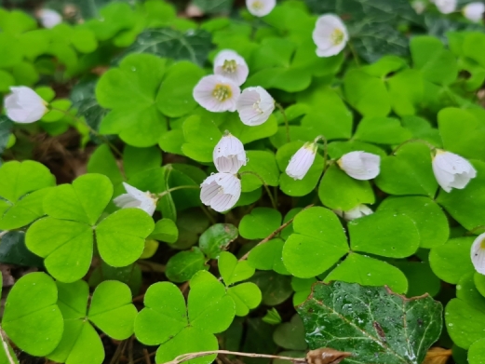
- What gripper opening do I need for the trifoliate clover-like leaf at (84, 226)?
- 4.6 cm
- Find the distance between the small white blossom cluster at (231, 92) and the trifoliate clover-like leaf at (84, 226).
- 7.6 cm
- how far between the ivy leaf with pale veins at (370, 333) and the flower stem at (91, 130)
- 14.1 cm
